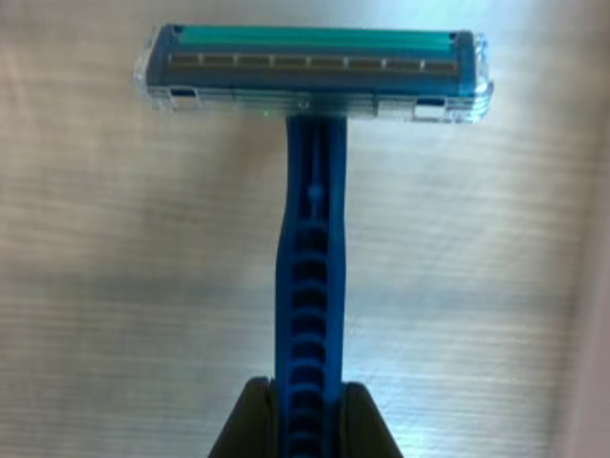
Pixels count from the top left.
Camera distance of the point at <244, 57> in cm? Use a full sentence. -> The camera depth at the point at <244, 57> is 7.8 centimetres.
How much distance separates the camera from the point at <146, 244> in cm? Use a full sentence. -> Relative to the camera, the point at <146, 244> sits at a depth of 17.1 centimetres.
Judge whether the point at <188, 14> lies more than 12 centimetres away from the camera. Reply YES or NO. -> YES
